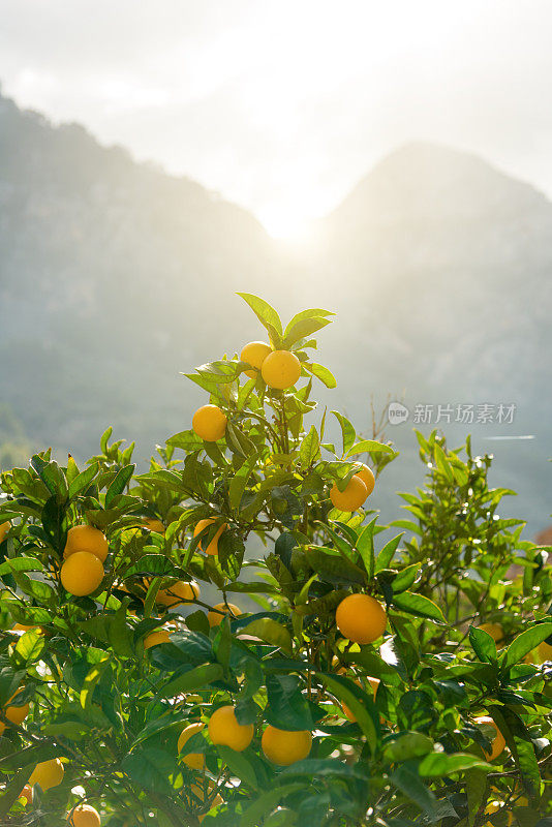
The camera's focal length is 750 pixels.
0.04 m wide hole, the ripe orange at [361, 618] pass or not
No
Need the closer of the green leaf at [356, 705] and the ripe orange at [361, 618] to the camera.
The green leaf
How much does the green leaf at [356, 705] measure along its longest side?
Around 0.105 m
